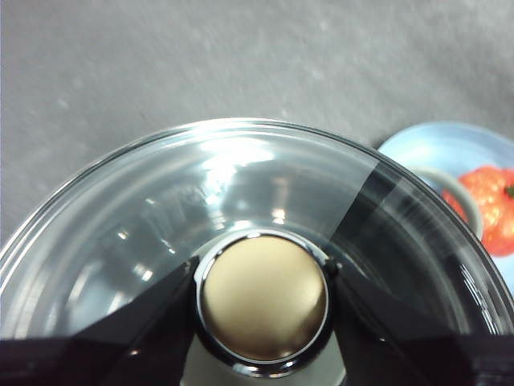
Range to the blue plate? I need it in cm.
38.8 centimeters from the camera.
